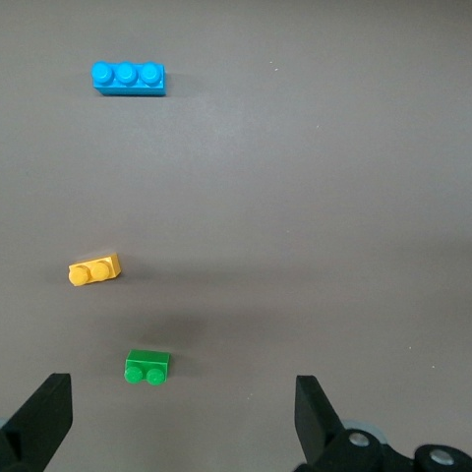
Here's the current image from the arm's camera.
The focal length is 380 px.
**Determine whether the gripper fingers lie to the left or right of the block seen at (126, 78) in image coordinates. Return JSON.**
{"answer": "right"}

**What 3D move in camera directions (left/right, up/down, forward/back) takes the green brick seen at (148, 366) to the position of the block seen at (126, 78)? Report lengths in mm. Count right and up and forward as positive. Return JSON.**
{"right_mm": -20, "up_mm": 401, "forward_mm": -63}

